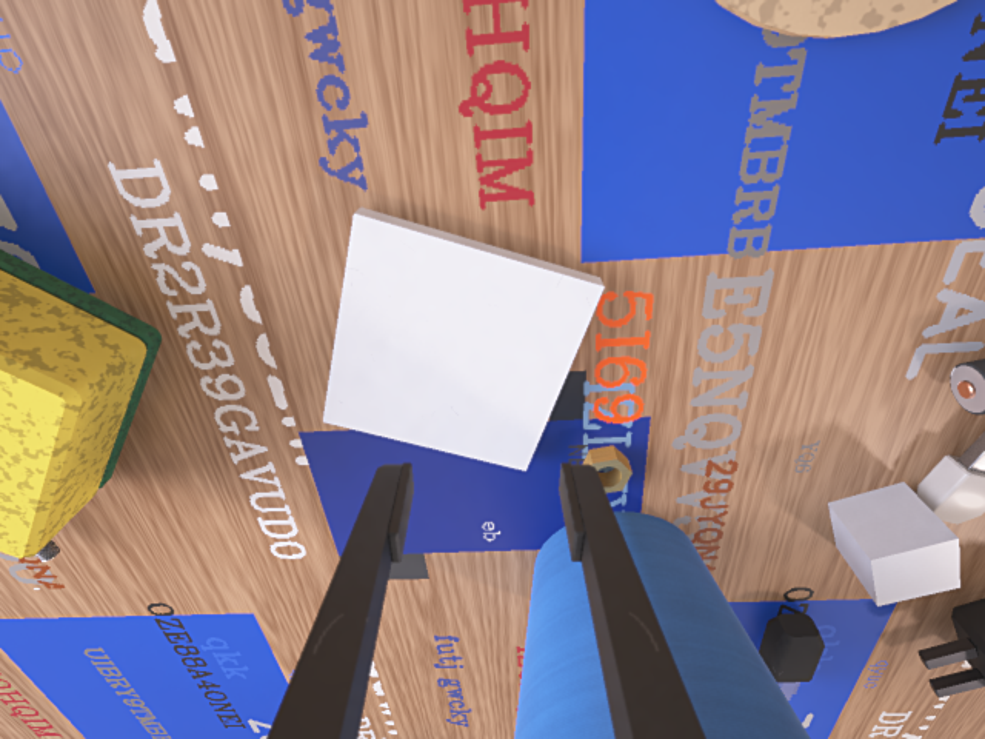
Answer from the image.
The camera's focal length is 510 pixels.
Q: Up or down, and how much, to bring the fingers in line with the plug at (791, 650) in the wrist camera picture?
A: Down by 0.119m
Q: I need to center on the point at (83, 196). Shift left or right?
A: Left
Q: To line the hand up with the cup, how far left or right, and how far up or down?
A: Right by 0.051m; down by 0.059m
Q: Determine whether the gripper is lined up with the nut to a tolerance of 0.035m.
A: No
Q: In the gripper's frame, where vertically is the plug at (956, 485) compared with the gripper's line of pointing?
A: Down by 0.042m
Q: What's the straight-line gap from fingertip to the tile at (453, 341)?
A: 0.050m
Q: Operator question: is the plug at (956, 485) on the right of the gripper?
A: Yes
